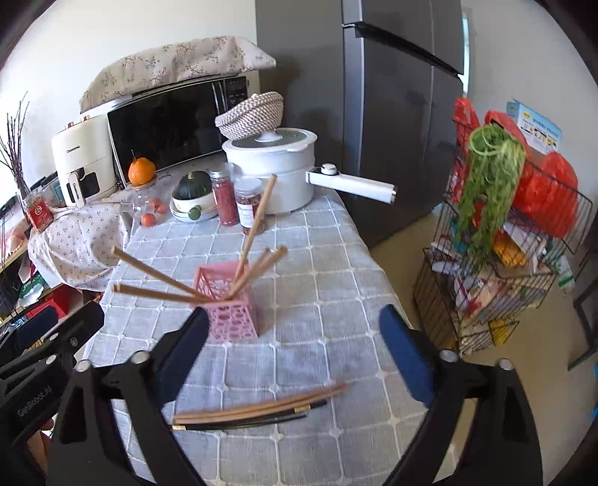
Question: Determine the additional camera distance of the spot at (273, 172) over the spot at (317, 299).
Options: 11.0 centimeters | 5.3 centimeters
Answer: 11.0 centimeters

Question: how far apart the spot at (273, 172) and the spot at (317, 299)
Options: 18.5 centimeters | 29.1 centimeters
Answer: 29.1 centimeters

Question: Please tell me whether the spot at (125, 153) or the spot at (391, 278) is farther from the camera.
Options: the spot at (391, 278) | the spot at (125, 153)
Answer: the spot at (391, 278)

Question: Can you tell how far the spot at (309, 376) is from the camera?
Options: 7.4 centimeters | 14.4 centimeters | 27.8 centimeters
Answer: 27.8 centimeters

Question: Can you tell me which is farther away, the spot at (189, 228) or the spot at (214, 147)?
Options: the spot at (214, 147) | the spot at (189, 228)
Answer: the spot at (214, 147)

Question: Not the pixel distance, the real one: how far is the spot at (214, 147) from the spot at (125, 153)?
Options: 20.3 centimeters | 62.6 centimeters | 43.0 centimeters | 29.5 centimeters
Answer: 29.5 centimeters

